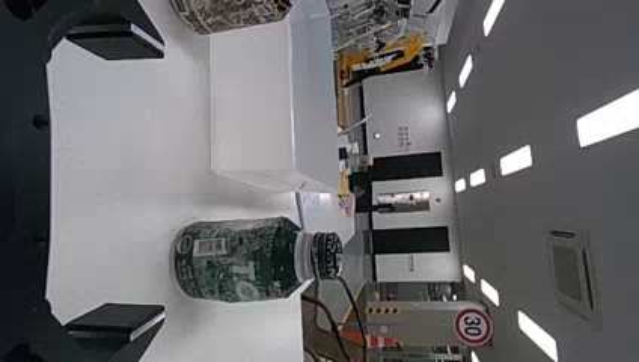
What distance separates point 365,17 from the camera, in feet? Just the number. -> 12.9
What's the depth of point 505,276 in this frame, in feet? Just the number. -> 18.5
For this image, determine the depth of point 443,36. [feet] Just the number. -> 27.0
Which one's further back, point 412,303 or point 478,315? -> point 412,303
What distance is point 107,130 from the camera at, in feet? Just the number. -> 0.9
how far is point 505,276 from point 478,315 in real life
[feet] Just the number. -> 6.3
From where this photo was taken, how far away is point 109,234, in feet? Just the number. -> 0.9
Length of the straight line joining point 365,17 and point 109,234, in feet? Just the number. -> 13.8
